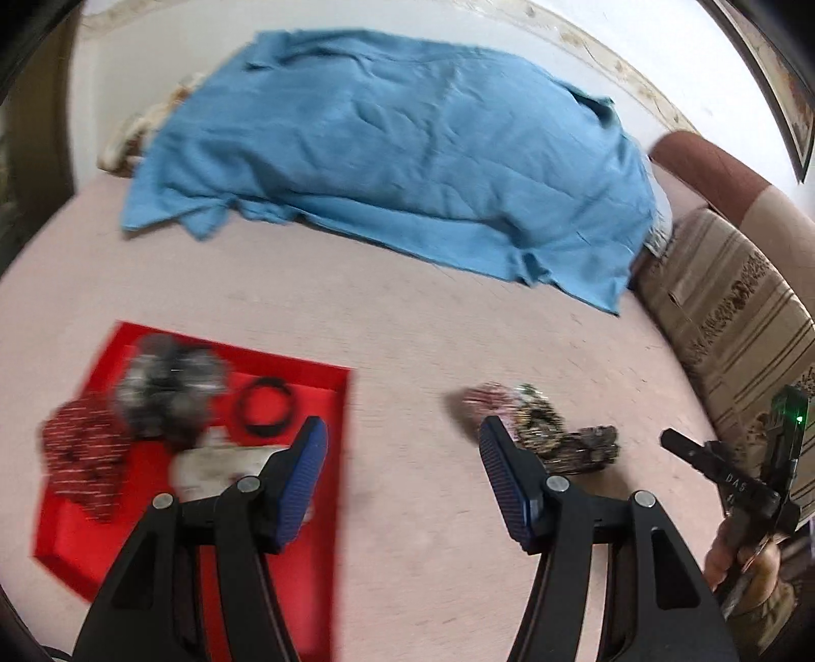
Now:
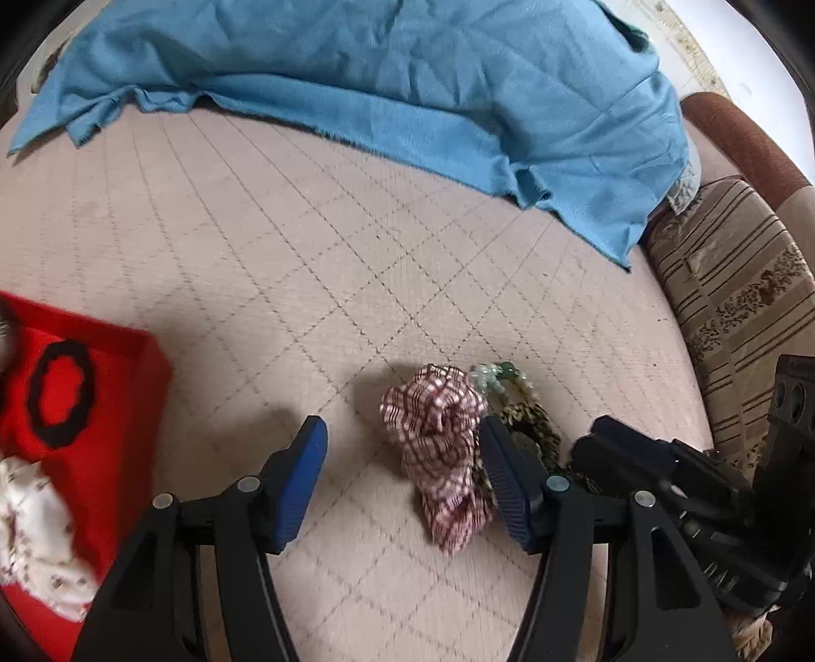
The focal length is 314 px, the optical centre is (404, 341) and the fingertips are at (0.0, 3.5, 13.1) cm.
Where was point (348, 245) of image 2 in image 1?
[427, 323]
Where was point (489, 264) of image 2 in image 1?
[513, 330]
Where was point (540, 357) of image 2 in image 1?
[551, 382]
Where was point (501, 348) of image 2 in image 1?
[525, 378]
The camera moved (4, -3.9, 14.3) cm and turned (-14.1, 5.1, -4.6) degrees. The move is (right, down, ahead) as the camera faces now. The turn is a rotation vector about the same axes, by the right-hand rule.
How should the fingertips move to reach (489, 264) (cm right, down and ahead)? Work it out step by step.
Match in image 1: (513, 330)
Lens distortion: small
With the camera's turn undone = (513, 330) rotated by (14.1, -5.1, 4.6) degrees = (489, 260)
Disparity in y = 260 - 264 = -4 px, too small to triangulate
Estimated depth ≈ 24.9 cm
Right of the camera ≈ 7.1 cm
Down from the camera ≈ -6.5 cm
Offset = (right, down, depth) - fingertips = (7.1, -6.5, 24.9) - (0.0, 3.5, 13.1) = (7.1, -10.0, 11.8) cm
If I closed now, would that point be between the fingertips? no
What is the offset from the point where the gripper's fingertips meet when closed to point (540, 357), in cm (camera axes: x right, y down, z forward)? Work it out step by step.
Match in image 1: (551, 382)
Lens distortion: too large to triangulate
Estimated depth ≈ 22.6 cm
Right of the camera ≈ 10.5 cm
Down from the camera ≈ 1.2 cm
Offset = (right, down, depth) - fingertips = (10.5, 1.2, 22.6) - (0.0, 3.5, 13.1) = (10.5, -2.3, 9.5) cm
If I closed now, would that point be between the fingertips? no
